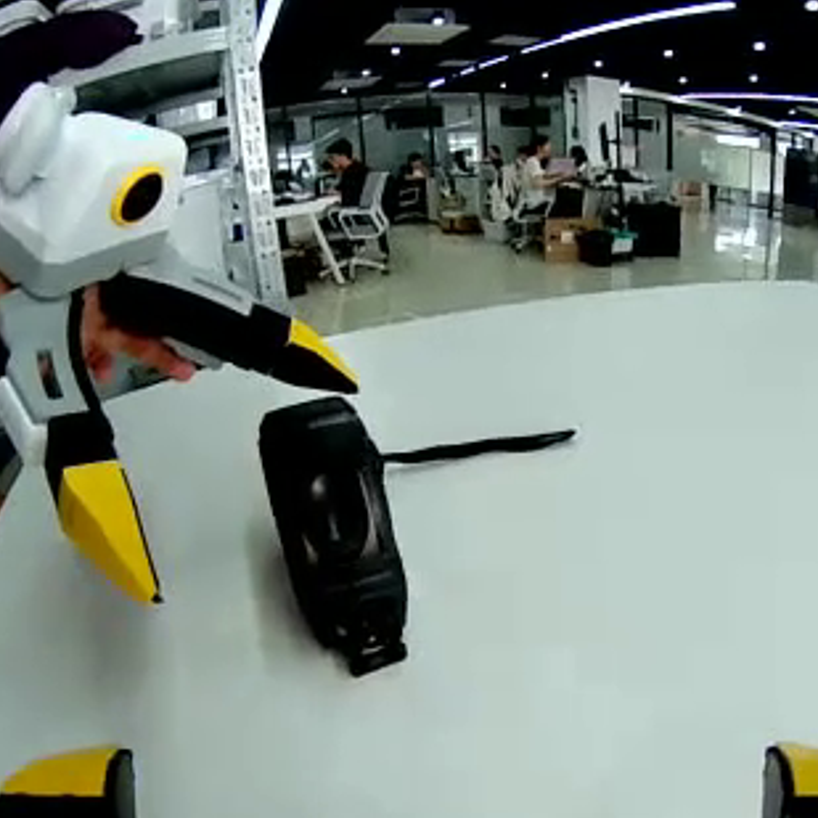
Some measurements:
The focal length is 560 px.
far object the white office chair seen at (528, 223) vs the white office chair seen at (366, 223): the white office chair seen at (528, 223)
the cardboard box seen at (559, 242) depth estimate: 452.8 cm
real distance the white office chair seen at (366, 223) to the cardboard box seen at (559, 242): 168.0 cm
